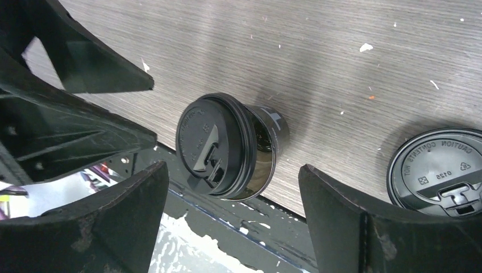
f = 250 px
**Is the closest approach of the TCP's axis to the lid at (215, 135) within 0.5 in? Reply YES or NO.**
NO.

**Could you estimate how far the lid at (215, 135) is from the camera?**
Roughly 8 in.

